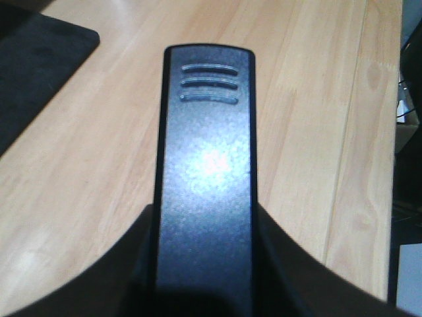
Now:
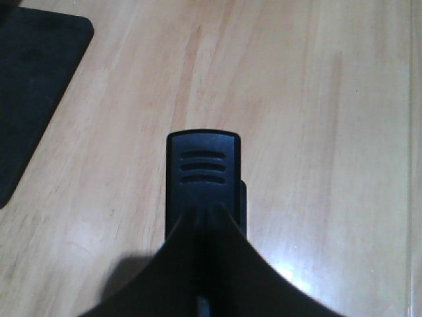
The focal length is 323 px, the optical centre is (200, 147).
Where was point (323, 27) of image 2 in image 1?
[286, 70]
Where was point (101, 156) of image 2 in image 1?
[85, 138]
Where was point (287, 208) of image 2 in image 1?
hidden
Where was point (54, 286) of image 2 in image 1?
[21, 237]
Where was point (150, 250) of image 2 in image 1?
[113, 218]
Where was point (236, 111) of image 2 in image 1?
hidden
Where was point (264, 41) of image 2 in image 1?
hidden
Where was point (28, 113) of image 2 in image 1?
[30, 95]
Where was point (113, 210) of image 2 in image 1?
[86, 181]
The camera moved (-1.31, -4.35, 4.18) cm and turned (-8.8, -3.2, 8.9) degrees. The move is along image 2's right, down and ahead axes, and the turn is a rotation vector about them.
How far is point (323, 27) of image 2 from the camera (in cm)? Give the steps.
Match in image 1: (286, 70)
Lens distortion: small
With the camera's turn undone = (286, 70) rotated by (8.8, 3.2, -8.9) degrees = (293, -2)
Parallax in x = 293 - 323 = -30 px
Pixels from centre = 293 - 200 = 93 px
Depth = (focal length · move right - pixels from centre · move ahead) / parallax = (323 · (-1.31) - 93 · 4.18) / (-30) = (-423.13 - 388.74) / (-30) = -811.87 / (-30) = 27.1 cm
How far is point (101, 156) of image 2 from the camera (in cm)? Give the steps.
Match in image 1: (85, 138)
Lens distortion: small
With the camera's turn undone = (85, 138) rotated by (8.8, 3.2, -8.9) degrees = (100, 105)
Parallax in y = 105 - 156 = -51 px
Pixels from centre = 105 - 147 = -42 px
Depth = (focal length · move down - pixels from centre · move ahead) / parallax = (323 · (-4.35) - (-42) · 4.18) / (-51) = (-1405.05 - (-175.56)) / (-51) = -1229.49 / (-51) = 24.1 cm
